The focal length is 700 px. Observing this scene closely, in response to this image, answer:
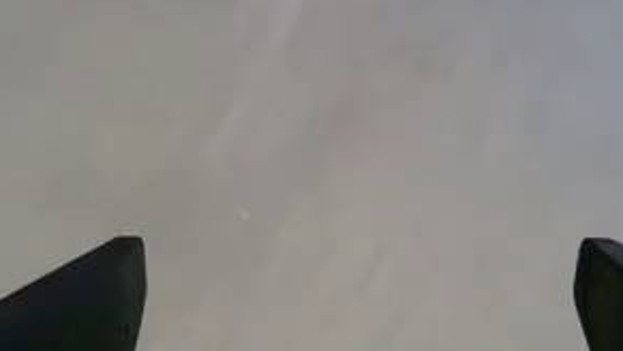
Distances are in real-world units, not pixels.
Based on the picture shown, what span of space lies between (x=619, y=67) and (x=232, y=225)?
0.12m

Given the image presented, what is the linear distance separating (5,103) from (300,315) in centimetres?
9.6

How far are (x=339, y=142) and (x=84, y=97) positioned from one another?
0.07 meters

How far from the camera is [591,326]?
0.10 metres

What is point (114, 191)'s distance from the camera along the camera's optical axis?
0.17 metres

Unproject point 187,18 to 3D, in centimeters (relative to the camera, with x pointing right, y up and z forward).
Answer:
(-3.6, 4.6, 19.8)

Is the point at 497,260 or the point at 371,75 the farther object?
the point at 371,75

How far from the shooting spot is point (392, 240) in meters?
0.16

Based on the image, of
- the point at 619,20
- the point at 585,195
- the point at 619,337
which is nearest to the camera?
the point at 619,337

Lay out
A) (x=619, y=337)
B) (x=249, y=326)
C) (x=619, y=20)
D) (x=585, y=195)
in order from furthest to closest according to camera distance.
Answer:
1. (x=619, y=20)
2. (x=585, y=195)
3. (x=249, y=326)
4. (x=619, y=337)

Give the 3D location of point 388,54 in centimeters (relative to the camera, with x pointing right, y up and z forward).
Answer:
(2.1, 3.4, 19.6)

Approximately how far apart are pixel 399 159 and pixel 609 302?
8.6cm

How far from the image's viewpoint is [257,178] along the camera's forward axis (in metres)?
0.17

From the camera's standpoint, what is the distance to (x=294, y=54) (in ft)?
0.64

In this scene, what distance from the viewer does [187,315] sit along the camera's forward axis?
0.15 m

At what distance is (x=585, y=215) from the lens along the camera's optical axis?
0.17m

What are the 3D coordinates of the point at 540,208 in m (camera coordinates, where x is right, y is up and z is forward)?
(0.055, -0.008, 0.172)

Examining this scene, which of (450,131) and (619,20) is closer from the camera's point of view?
(450,131)

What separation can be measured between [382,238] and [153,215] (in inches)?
2.13

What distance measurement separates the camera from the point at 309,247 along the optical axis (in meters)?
0.16

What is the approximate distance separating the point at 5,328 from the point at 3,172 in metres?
0.10

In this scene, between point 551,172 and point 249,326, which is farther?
point 551,172

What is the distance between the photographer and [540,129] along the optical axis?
0.607 ft
